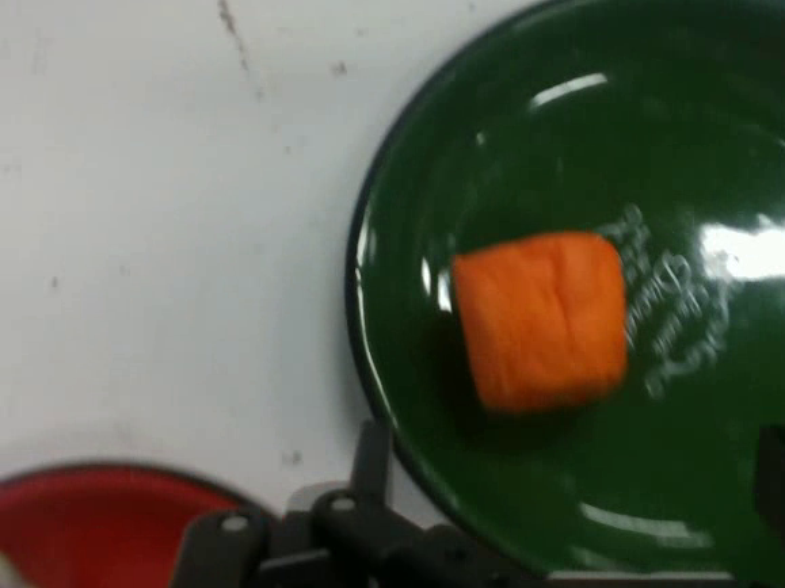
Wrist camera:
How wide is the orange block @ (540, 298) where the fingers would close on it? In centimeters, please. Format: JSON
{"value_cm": 5.3}

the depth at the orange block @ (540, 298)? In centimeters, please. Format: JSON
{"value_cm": 26.4}

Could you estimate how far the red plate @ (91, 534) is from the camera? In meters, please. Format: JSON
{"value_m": 0.292}

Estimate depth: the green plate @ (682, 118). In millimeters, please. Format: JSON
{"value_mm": 322}

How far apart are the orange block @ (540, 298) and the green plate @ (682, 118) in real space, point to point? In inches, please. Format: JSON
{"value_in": 4.4}

